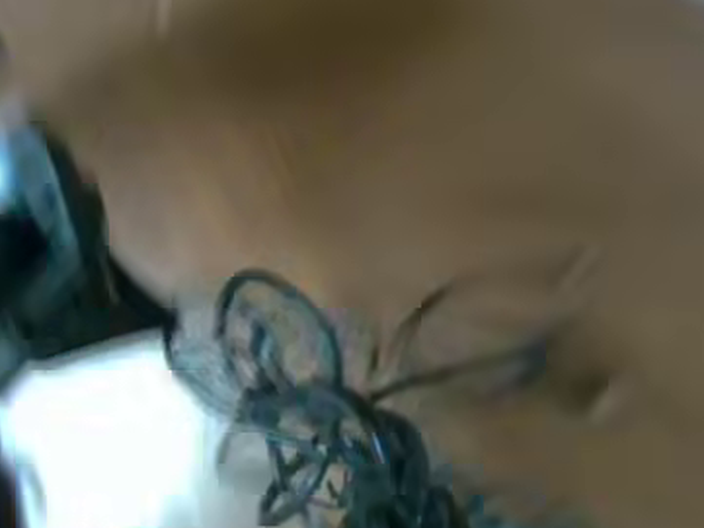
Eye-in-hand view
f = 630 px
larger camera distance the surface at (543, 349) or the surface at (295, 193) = surface at (295, 193)
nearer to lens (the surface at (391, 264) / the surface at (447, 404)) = surface at (447, 404)
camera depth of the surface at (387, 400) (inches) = 17.0
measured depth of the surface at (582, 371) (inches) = 15.4
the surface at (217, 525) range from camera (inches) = 17.0
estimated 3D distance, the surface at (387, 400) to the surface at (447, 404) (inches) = 1.7
